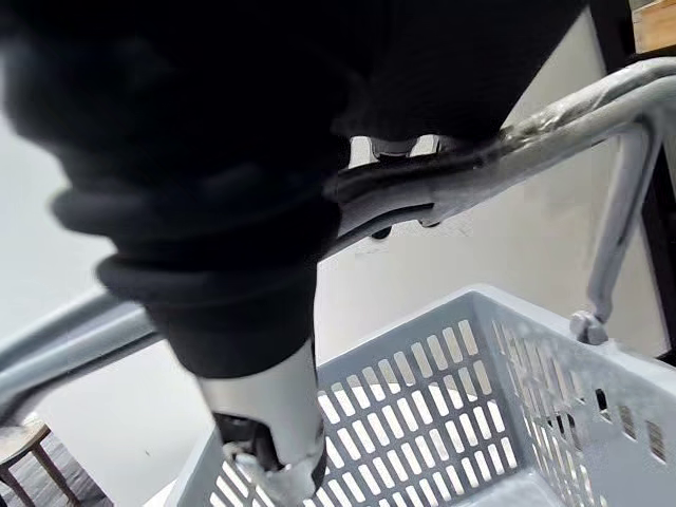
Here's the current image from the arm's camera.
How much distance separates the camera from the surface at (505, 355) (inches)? 9.9 in
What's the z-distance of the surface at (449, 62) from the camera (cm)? 6.6 cm
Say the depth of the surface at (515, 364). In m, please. 0.242 m
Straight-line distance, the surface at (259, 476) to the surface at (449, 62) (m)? 0.114 m
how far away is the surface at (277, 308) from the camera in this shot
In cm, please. 6.9 cm
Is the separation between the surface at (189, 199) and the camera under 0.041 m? No
